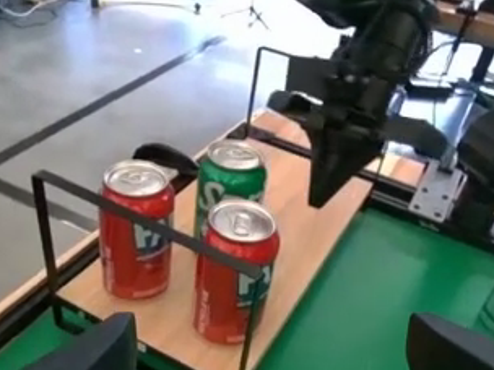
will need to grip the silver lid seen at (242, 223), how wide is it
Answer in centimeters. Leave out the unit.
5.3

